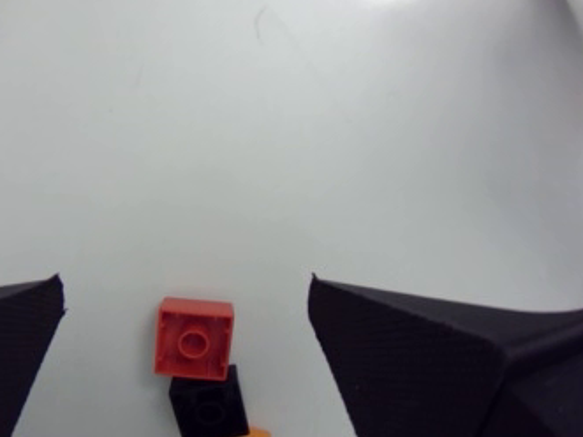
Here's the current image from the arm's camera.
Of pixel <474, 44> and pixel <106, 256>, the one sitting further away is pixel <474, 44>.
Measured point to point, the black brick near <210, 409> and pixel <115, 108> are 5.8 in apart.
The camera's distance to the red brick near <196, 337> comes out to 6.7 in.
Pixel <522, 88> sits deeper in the scene than pixel <67, 333>, by 1.6 in.
Relative to the camera, pixel <115, 108> sits at a depth of 6.6 in.
The depth at the black brick near <210, 409> is 6.5 in.
